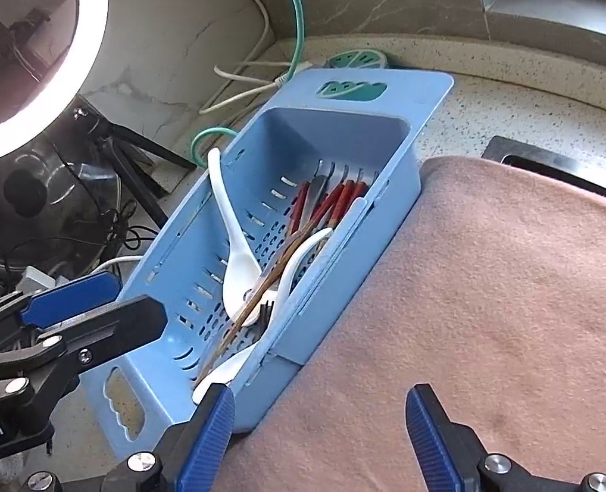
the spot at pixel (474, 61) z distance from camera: 350 mm
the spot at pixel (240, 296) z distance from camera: 313 mm
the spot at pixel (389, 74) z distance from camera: 290 mm
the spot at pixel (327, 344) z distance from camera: 236 mm
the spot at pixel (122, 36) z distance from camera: 387 mm
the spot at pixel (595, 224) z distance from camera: 187 mm
